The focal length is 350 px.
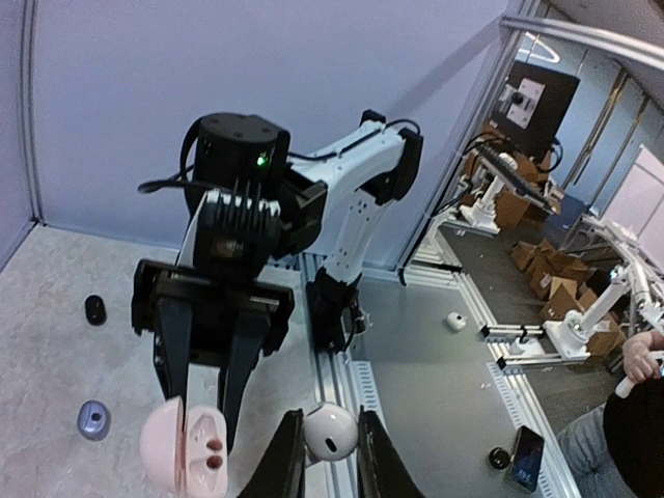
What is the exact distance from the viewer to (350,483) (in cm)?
48.0

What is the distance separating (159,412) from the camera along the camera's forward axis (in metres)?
0.131

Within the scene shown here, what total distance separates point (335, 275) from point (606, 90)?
494.5 cm

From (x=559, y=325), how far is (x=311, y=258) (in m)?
0.824

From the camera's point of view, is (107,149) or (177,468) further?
(107,149)

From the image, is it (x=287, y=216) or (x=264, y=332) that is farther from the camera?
(x=287, y=216)

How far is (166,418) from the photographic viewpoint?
12.8 centimetres

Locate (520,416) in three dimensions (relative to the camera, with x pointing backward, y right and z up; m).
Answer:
(-0.686, 0.453, -0.408)

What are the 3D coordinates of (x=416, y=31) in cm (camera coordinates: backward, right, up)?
(-62.3, 18.0, 43.8)

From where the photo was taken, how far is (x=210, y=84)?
64.1 cm

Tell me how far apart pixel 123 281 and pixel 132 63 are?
1.499ft

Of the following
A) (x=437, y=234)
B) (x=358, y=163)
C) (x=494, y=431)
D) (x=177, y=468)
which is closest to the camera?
(x=177, y=468)

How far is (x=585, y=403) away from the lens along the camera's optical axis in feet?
6.409

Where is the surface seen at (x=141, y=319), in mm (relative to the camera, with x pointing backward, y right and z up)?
(-204, -122, -48)

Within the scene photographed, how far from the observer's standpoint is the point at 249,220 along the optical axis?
14.2cm

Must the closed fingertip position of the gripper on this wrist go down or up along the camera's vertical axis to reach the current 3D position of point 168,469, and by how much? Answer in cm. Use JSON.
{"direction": "down", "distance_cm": 3.8}

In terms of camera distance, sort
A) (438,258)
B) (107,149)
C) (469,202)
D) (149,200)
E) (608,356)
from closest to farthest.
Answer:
(107,149), (149,200), (438,258), (469,202), (608,356)

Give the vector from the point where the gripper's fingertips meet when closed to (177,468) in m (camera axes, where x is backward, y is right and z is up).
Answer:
(-0.025, -0.063, -0.041)

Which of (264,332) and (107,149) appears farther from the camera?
(107,149)

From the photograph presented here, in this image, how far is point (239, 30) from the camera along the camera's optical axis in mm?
584

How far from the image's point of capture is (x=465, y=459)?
565 mm

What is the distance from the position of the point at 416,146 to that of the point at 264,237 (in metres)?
0.372

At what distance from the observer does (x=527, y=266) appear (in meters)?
3.010

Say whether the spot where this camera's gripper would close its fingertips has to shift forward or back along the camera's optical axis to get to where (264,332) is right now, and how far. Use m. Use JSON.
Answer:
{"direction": "forward", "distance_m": 0.099}

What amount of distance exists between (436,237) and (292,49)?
881 mm

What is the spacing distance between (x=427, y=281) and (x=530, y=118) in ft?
1.789

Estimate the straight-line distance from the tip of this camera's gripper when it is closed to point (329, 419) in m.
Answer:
0.009
